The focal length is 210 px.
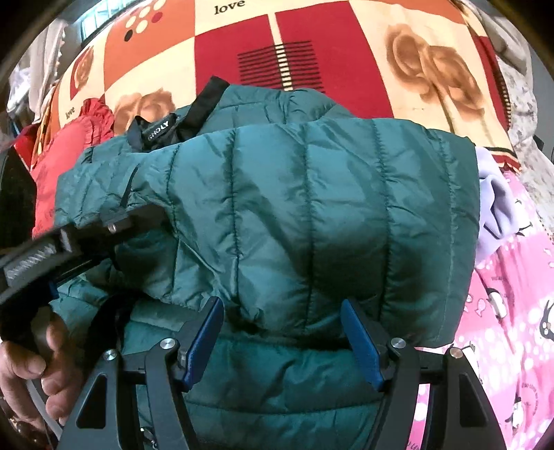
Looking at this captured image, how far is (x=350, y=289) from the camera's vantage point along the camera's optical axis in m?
0.119

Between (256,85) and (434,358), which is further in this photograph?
(256,85)

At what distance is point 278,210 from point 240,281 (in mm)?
48

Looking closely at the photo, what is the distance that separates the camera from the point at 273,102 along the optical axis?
199 mm

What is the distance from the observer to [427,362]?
0.199 feet

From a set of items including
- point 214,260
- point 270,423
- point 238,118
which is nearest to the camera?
point 270,423

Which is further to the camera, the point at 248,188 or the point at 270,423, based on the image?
the point at 248,188

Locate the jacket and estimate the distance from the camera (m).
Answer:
(312, 222), 0.118 m

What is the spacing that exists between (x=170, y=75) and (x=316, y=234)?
0.363 metres

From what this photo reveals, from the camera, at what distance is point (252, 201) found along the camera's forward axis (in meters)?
0.129

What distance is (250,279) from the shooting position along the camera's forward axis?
0.415ft

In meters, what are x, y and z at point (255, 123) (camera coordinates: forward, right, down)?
(0.199, -0.025, -0.129)

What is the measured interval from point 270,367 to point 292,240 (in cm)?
7.8

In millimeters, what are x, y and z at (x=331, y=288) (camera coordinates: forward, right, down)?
(121, 31, 25)

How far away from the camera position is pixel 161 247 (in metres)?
0.143

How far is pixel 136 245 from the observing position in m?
0.139

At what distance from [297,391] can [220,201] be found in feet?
0.416

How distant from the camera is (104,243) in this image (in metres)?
0.103
